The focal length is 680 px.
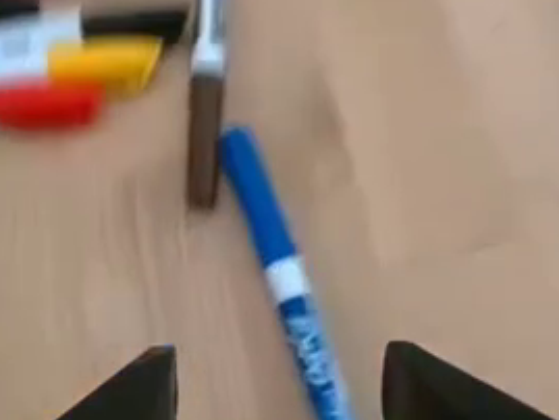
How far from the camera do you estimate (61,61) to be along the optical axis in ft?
0.725

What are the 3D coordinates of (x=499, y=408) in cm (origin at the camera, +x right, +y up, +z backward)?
(2.6, -2.4, -8.1)

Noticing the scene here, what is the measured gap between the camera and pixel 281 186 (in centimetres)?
22.4

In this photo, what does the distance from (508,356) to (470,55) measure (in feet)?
0.351

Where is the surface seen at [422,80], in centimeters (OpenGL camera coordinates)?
(4.9, 4.5, -24.3)

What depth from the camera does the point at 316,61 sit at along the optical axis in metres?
0.242

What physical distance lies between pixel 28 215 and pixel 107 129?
4.0 cm

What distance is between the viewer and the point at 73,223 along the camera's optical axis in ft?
0.701

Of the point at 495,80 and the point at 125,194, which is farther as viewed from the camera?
the point at 495,80

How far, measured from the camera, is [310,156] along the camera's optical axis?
229 mm

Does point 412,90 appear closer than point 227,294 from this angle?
No

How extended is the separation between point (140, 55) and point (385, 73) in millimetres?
86

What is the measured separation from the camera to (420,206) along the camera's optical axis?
0.226 meters

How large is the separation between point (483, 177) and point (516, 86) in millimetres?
38

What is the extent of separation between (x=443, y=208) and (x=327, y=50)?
70 mm

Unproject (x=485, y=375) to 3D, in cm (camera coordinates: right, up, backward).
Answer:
(6.2, -5.1, -20.7)

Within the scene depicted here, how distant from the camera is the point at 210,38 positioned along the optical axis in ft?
0.775

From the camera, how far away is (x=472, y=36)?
0.826 feet

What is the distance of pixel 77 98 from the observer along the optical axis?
0.722 ft

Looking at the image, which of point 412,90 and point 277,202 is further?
point 412,90

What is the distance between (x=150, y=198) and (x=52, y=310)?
48 mm
